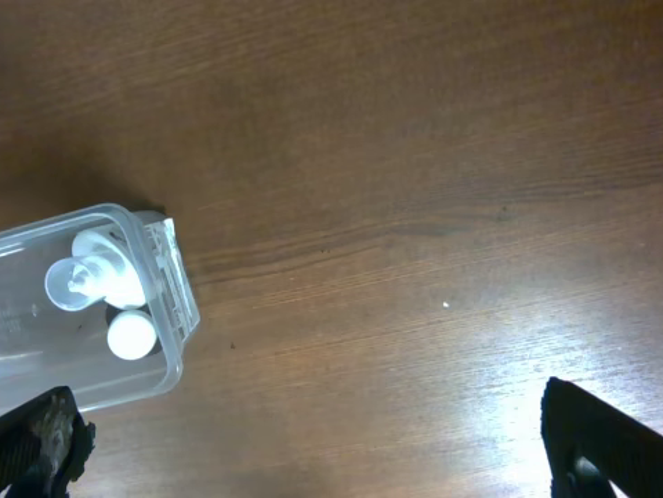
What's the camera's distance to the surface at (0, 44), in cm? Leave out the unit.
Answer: 35.0
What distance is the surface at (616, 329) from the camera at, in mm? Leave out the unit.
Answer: 397
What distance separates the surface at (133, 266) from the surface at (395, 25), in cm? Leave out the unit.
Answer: 26.8
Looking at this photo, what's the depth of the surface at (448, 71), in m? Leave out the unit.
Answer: 0.359
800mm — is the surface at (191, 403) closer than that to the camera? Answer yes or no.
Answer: yes
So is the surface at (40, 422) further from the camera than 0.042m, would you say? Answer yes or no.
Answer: yes
